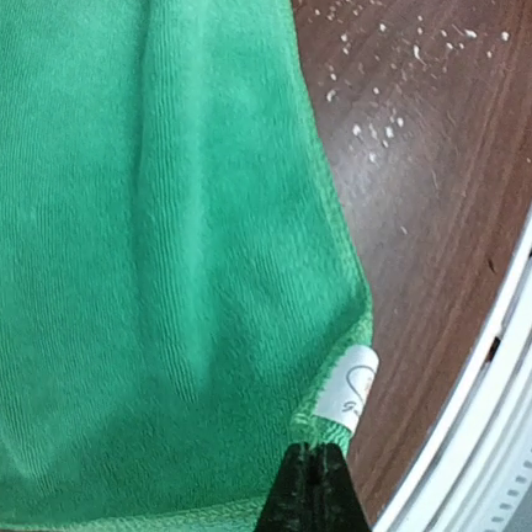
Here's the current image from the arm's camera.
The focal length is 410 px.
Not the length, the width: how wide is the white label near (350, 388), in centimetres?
1.2 centimetres
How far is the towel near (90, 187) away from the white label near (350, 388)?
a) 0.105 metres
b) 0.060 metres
a
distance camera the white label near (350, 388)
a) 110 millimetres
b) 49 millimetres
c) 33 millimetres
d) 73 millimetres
a
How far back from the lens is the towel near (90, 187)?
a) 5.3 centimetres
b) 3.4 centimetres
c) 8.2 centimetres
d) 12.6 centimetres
d
